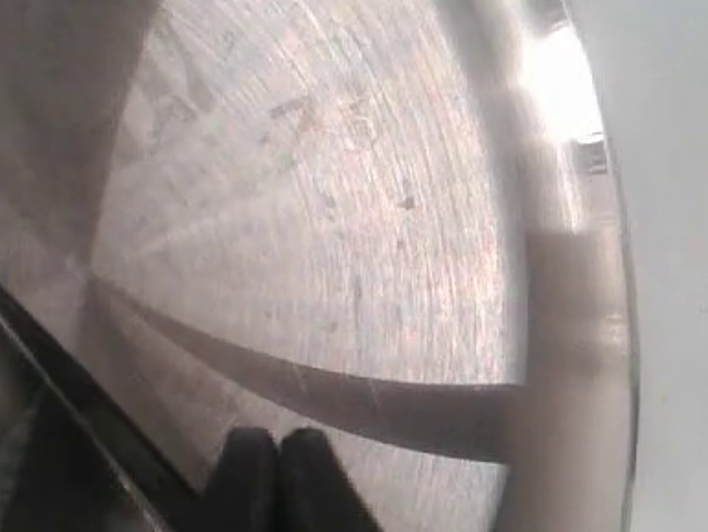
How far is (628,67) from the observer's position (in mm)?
245

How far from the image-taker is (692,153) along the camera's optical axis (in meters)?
0.263

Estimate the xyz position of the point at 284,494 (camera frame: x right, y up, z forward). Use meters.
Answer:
(-0.007, -0.024, 0.097)

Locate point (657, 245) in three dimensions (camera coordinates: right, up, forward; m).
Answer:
(0.078, 0.005, 0.245)

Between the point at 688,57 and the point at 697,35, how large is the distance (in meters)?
0.010

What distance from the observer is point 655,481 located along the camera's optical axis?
232 millimetres

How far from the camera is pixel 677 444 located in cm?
24.1

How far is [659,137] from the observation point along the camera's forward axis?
25.1 centimetres

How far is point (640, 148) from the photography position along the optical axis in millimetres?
245

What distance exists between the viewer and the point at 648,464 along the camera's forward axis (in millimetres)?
231

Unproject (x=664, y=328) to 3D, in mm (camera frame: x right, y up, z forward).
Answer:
(79, -16, 243)

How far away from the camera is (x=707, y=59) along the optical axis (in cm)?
27.6

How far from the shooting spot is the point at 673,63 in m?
0.262
